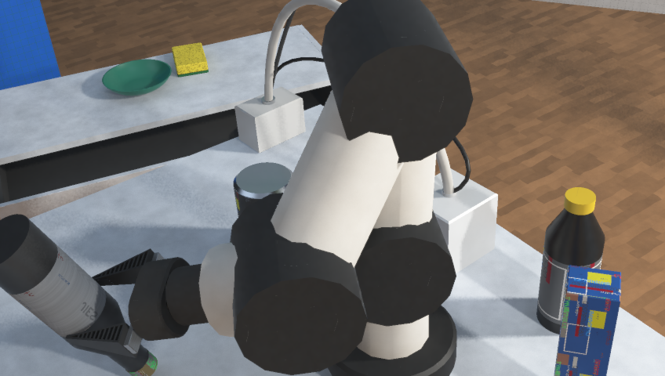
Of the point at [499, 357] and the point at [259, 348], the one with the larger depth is the point at [499, 357].
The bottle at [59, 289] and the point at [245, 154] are 52.7cm apart.
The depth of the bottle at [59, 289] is 75.6cm.
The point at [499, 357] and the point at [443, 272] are 17.6cm apart.
